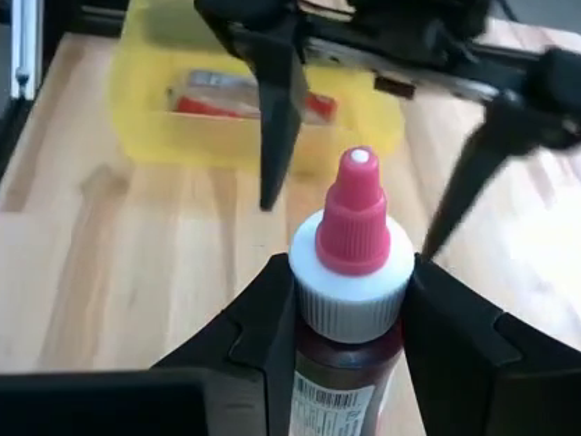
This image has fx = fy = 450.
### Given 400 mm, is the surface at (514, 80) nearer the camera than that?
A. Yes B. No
A

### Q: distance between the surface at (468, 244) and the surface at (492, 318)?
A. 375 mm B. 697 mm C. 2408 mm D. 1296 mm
A

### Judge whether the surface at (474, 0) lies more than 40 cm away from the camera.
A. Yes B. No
B

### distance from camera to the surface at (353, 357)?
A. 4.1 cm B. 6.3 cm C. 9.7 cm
C

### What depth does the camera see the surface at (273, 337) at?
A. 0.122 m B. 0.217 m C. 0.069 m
C

